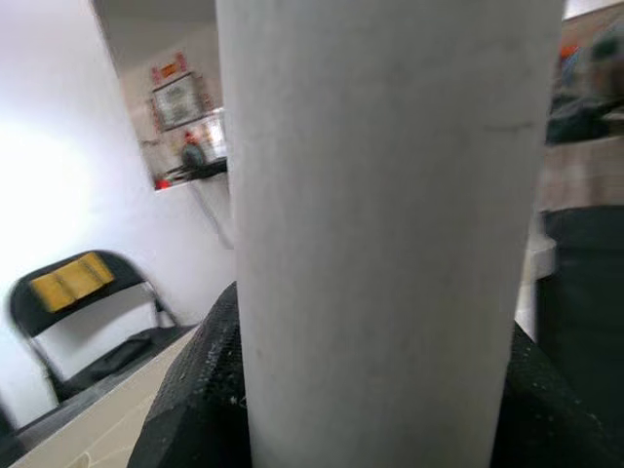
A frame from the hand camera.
Depth estimate for the point at (414,237), please.
(A) 0.034 m
(B) 0.092 m
(C) 0.020 m
(D) 0.056 m
(D) 0.056 m
Straight-line distance, the point at (259,374) to the point at (163,390)?
0.018 m
Give the depth of the point at (259,374) relative to the camera.
(A) 0.057 m
(B) 0.037 m
(A) 0.057 m
please estimate depth for the point at (507,22)
(A) 0.050 m
(B) 0.199 m
(C) 0.100 m
(A) 0.050 m
what is distance between the point at (414,237) and the point at (507,22)
(A) 0.014 m
(B) 0.029 m
(C) 0.007 m
(B) 0.029 m
